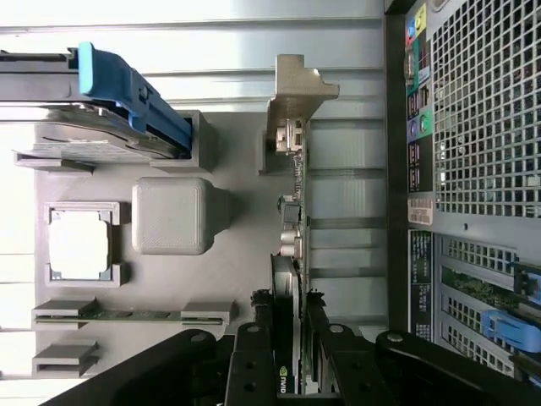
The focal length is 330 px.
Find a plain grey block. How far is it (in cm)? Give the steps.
Position in the image: (179, 215)
Edges: (181, 178), (181, 255)
Span in pixels = 255 - 178 = 77 px
True span ≈ 2.8 cm
Depth = focal length * true span / span in pixels = 330 * 2.8 / 77 = 12.0 cm
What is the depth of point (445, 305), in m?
0.233
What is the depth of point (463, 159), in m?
0.177
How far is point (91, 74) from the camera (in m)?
0.101
